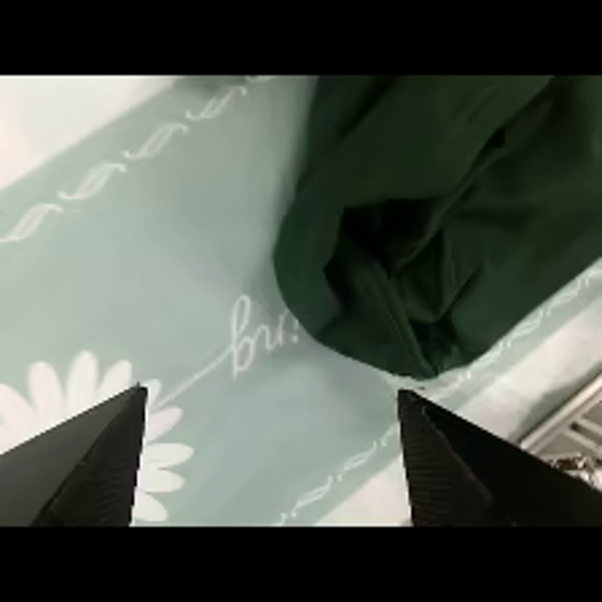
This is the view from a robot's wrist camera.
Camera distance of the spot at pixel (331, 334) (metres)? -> 0.340 metres.
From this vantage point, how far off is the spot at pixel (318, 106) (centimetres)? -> Maybe 33.0 centimetres.
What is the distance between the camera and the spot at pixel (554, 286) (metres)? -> It's 0.414 metres away.
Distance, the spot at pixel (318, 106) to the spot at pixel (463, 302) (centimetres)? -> Approximately 14.0 centimetres.
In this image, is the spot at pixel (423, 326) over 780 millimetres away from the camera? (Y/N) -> N
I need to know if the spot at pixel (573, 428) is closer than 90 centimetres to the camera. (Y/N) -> Y
